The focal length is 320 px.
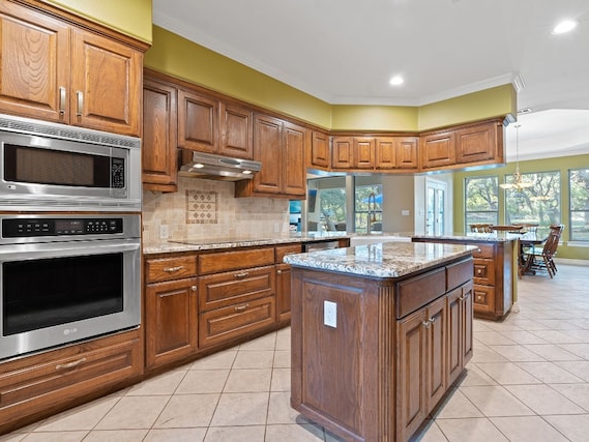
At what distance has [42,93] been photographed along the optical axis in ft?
5.94

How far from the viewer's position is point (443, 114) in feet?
13.4

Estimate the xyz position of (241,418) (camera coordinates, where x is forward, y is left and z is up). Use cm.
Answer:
(185, 30, -112)

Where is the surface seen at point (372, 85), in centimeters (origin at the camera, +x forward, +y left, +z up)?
(390, -95, 165)

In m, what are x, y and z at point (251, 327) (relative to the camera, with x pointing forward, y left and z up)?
(2.90, 0.38, -0.95)

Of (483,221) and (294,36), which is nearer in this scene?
(294,36)

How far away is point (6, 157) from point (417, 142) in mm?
4165

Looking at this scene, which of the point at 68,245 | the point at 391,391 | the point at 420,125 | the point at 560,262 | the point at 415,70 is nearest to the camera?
the point at 391,391

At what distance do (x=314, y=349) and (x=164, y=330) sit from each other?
122cm

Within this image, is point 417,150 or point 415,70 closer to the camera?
point 415,70

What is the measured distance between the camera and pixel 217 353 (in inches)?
107

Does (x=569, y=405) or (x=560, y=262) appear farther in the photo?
(x=560, y=262)

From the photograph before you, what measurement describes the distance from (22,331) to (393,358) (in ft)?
6.17

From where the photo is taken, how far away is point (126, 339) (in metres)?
2.10

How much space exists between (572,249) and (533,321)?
5651 millimetres

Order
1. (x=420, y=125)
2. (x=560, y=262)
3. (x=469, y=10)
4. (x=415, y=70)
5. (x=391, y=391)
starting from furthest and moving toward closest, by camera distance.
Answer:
1. (x=560, y=262)
2. (x=420, y=125)
3. (x=415, y=70)
4. (x=469, y=10)
5. (x=391, y=391)

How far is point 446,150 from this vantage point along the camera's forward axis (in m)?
4.08

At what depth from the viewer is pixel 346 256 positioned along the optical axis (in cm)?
179

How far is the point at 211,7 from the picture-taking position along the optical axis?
250 cm

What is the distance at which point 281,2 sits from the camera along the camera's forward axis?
7.92 ft

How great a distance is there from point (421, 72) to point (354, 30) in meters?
1.20

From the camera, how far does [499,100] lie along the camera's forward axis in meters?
3.62

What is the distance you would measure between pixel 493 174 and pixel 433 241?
6.13 m
